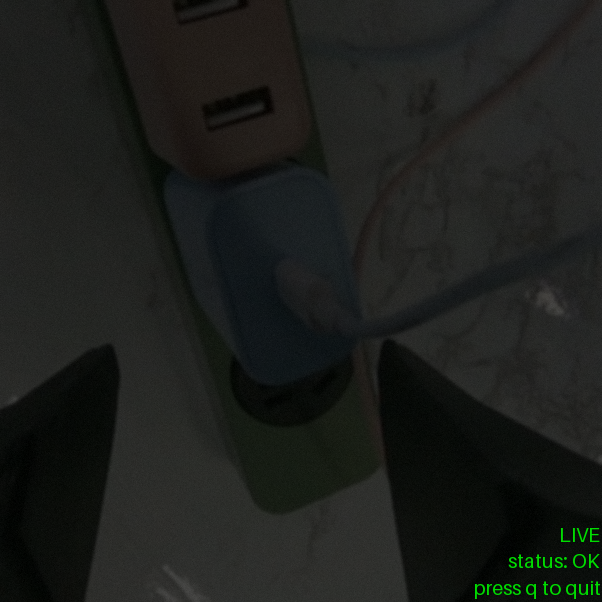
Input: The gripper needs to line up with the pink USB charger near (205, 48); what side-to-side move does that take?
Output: Probably 0.006 m to the left.
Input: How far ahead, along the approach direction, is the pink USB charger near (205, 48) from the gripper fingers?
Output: 0.021 m.
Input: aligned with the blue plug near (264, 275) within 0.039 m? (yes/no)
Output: Yes
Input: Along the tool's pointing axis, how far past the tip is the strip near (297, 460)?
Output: Still 0.008 m.
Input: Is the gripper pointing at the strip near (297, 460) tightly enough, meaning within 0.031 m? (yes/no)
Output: No
